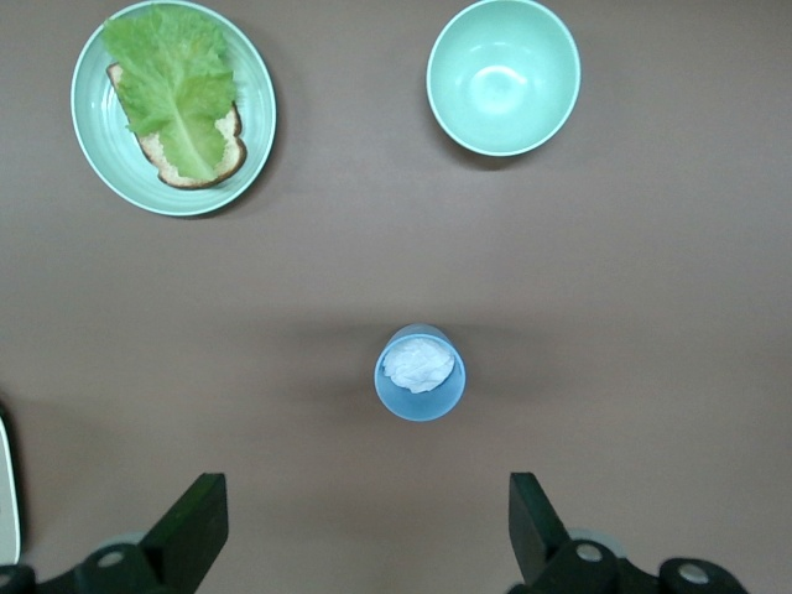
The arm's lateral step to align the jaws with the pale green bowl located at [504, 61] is 4.3 inches right.
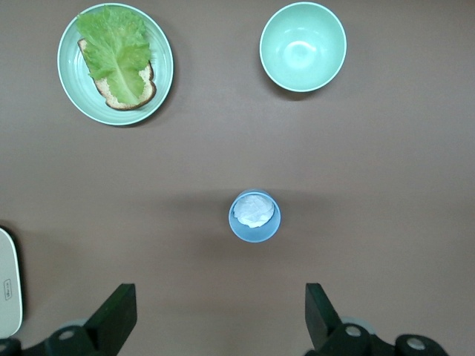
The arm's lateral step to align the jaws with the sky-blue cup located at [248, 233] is 0.9 inches right.
